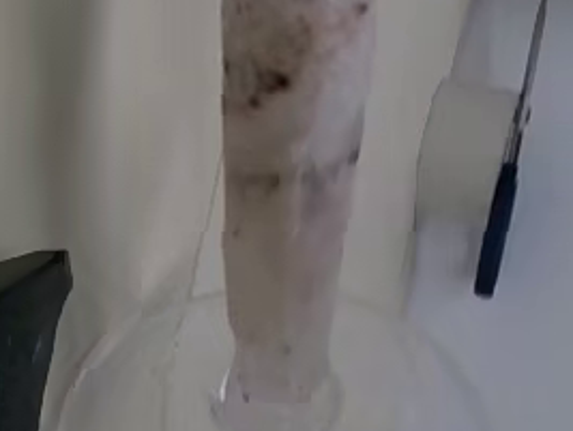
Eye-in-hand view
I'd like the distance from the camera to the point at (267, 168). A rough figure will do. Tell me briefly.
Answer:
About 95 mm.
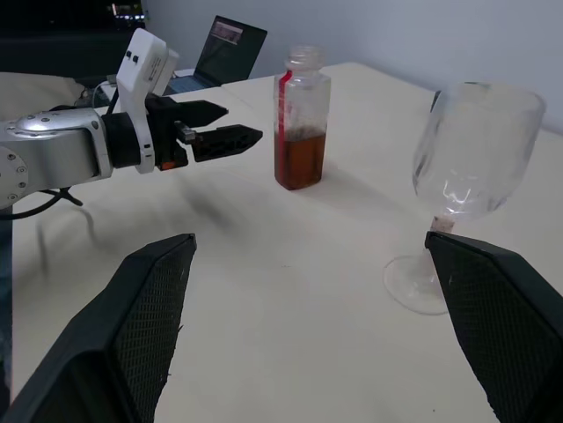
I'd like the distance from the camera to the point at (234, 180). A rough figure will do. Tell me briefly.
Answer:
About 461 mm.
